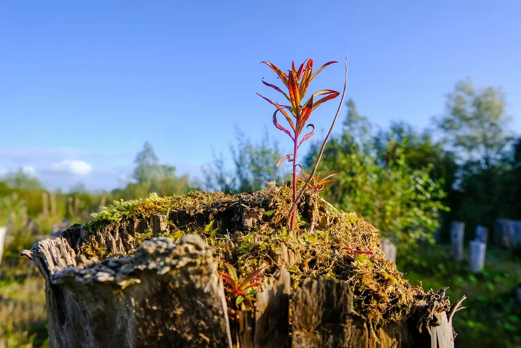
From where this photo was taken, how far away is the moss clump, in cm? 33.8 centimetres
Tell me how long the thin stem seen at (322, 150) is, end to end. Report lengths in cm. 15.1 centimetres
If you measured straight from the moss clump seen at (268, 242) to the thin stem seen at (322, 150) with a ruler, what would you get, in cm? 8.5 centimetres
